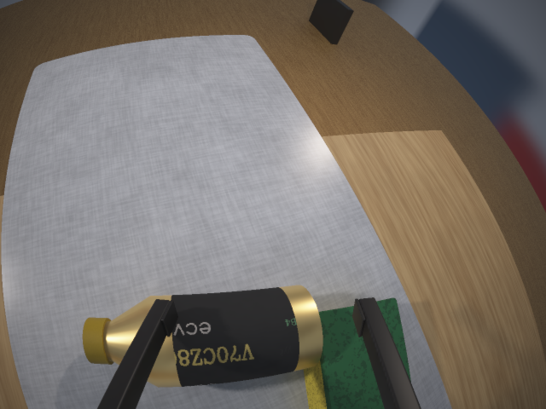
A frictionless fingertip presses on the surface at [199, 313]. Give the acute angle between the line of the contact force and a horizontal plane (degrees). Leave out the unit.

60

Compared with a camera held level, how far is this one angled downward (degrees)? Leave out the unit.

57

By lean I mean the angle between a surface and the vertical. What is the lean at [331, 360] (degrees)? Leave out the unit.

90

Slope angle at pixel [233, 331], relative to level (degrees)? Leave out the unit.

5

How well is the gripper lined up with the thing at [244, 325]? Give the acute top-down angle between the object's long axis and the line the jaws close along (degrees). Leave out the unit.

9

